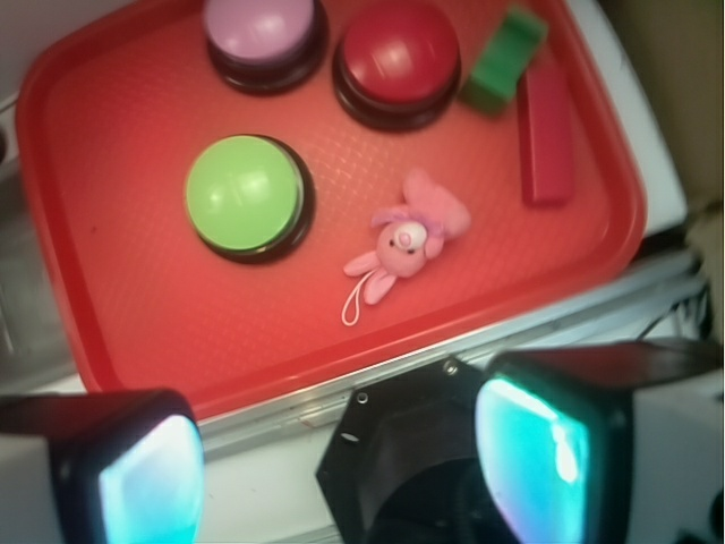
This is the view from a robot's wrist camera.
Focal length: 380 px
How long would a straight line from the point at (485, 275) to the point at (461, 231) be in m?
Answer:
0.045 metres
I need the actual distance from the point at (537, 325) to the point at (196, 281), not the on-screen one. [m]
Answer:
0.233 metres
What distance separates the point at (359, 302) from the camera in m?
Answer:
0.256 metres
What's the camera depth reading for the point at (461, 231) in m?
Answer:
0.229 metres
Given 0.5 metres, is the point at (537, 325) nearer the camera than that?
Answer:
yep
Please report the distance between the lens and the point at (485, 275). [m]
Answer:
0.255 metres
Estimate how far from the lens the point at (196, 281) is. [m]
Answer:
0.260 metres
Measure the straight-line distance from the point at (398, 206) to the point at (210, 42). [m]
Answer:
0.166 metres
